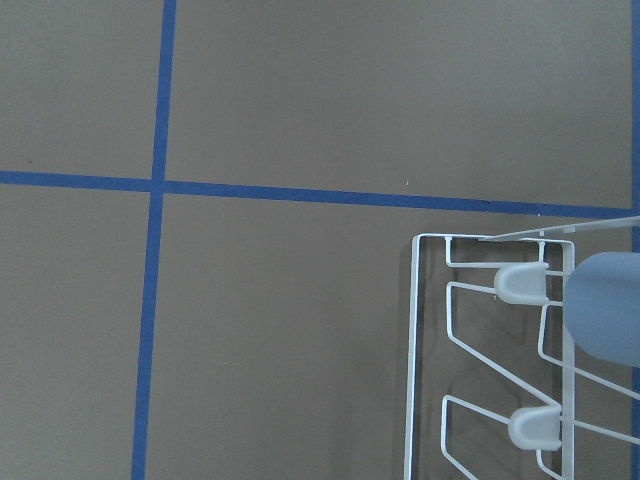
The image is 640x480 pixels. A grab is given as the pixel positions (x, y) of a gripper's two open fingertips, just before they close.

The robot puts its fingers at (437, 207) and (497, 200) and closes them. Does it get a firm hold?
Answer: No

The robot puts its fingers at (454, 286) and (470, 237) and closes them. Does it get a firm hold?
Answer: Yes

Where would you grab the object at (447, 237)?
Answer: [[436, 259], [505, 254]]

